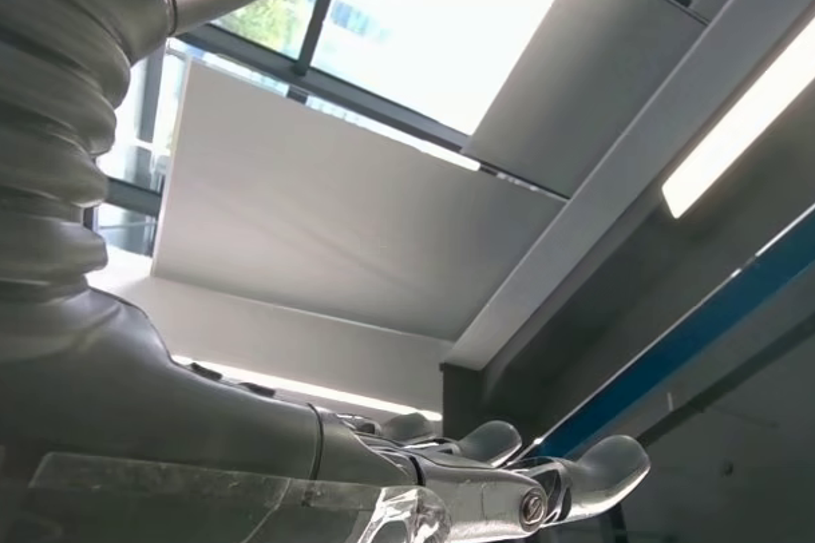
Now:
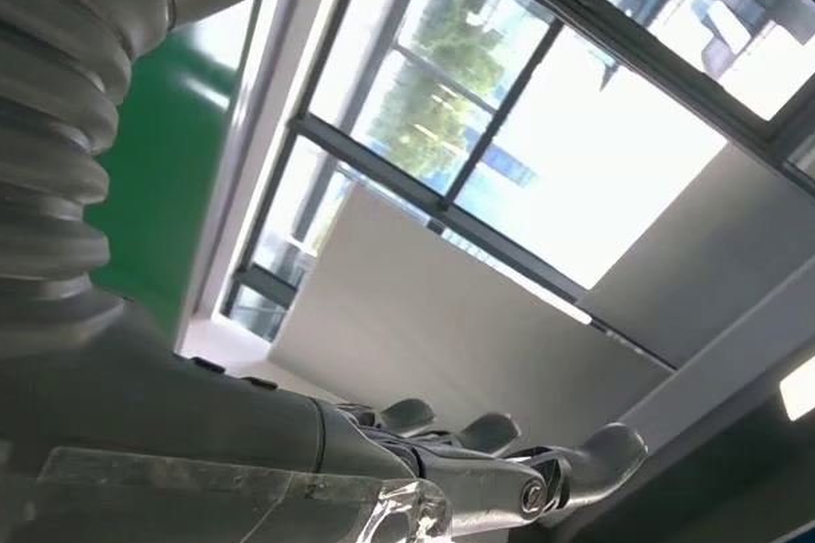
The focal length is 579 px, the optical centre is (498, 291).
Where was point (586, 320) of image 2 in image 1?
[475, 166]
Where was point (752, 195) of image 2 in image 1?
[616, 9]
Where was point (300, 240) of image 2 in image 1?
[148, 140]
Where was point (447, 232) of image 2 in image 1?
[311, 99]
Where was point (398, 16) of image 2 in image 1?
out of view
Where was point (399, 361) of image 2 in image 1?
[295, 248]
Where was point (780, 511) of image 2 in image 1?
[677, 305]
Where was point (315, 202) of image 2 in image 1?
[152, 94]
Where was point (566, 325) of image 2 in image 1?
[457, 176]
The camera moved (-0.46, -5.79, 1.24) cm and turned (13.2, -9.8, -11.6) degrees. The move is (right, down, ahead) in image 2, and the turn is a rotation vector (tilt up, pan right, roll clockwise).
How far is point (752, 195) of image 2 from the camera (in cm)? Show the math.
Same point in image 1: (616, 9)
Lens distortion: small
Without the rotation = (616, 9) rotated by (-13.2, 9.8, 11.6) degrees = (751, 186)
Shift in y = 186 - 195 = -9 px, too small to triangulate
Depth by eye ≈ 249.3 cm
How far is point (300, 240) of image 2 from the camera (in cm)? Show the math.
Same point in image 1: (148, 140)
Lens distortion: small
Without the rotation = (148, 140) rotated by (-13.2, 9.8, 11.6) degrees = (302, 233)
Shift in y = 233 - 240 = -7 px, too small to triangulate
Depth by eye ≈ 346.2 cm
